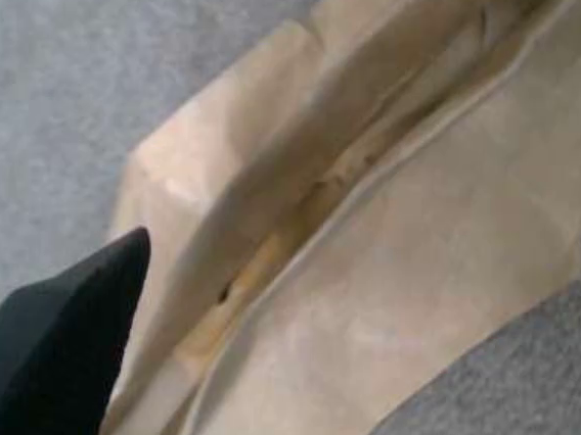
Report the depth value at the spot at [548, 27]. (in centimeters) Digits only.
13.0

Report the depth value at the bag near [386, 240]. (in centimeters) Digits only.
14.5

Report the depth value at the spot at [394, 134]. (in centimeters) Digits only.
14.3

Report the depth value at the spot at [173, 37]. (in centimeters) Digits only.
18.3

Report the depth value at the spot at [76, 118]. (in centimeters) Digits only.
19.7

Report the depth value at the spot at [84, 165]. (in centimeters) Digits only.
19.7

